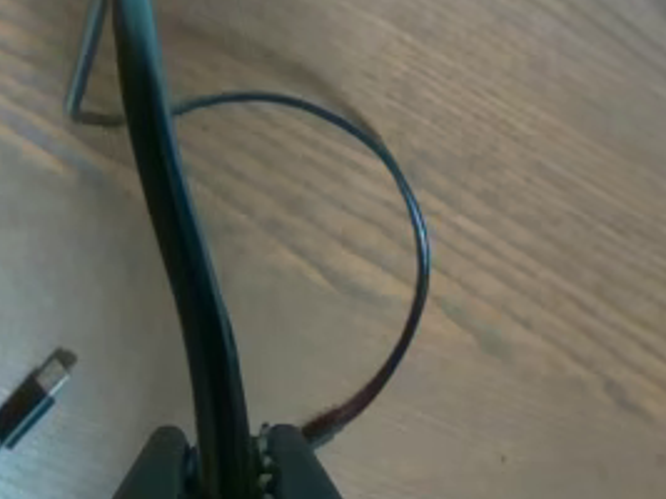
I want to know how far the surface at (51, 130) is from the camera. 352 mm
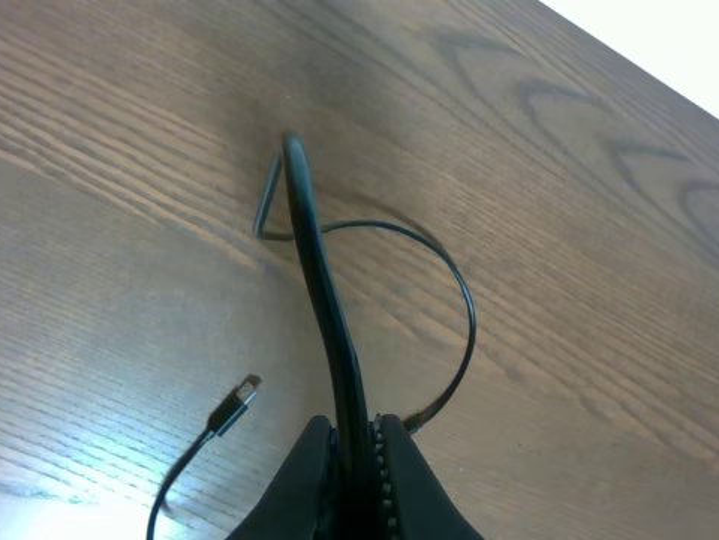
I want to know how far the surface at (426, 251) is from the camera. 404 mm
